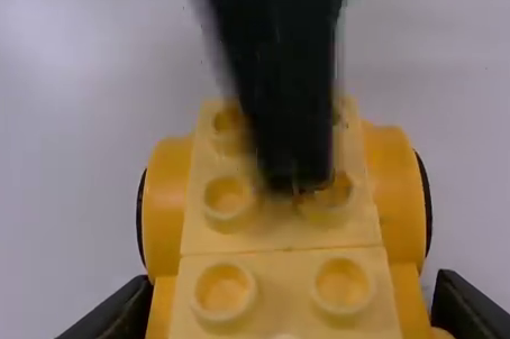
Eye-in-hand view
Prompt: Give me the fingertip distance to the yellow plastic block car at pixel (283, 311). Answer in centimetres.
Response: 3.4

